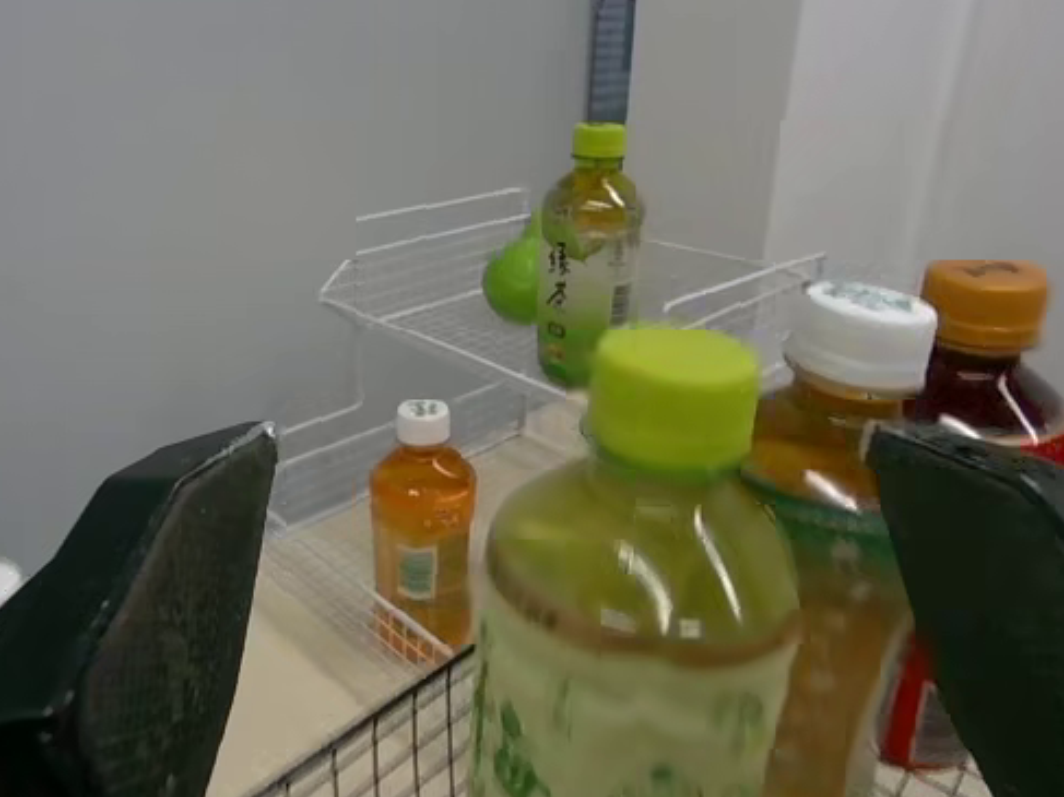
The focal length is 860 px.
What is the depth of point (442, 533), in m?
0.481
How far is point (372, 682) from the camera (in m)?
0.502
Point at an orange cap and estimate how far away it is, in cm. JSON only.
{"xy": [988, 300], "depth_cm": 21.5}
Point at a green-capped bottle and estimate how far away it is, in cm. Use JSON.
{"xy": [639, 584], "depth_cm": 14.7}
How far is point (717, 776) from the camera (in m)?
0.152
